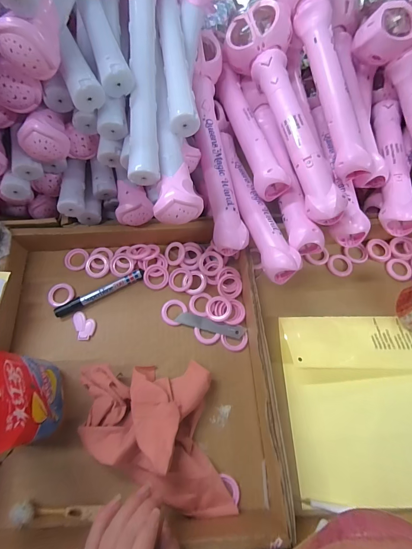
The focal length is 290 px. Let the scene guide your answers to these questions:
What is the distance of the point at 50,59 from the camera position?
0.855 ft

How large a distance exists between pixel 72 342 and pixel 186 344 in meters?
0.16

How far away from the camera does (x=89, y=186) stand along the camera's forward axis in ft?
1.33

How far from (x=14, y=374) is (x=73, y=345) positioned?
13.8cm

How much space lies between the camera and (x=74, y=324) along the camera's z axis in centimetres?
40.8

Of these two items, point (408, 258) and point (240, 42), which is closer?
point (240, 42)

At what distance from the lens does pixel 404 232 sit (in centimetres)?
43.1

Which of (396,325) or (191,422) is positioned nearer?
(191,422)

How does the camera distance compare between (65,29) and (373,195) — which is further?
(373,195)

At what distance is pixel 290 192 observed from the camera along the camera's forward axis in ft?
1.36

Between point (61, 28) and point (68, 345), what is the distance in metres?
0.37

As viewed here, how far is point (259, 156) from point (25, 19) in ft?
0.97

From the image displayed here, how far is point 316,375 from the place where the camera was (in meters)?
0.41

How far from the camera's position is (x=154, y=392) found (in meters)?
0.35

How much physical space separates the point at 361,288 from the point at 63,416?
0.46 m

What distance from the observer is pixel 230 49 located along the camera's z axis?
43.1 centimetres

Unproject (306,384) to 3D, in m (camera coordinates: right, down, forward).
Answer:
(0.132, 0.145, 0.403)

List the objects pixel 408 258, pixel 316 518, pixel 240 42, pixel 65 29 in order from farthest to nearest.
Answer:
pixel 408 258 > pixel 240 42 > pixel 316 518 > pixel 65 29

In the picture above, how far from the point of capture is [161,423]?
33.4cm

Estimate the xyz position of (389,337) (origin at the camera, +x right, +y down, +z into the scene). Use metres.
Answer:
(0.257, 0.088, 0.431)

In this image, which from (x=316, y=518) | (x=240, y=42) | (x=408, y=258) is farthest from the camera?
(x=408, y=258)

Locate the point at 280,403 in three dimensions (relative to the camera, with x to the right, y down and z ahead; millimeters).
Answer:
(96, 168, 397)

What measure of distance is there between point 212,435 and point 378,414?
0.21m
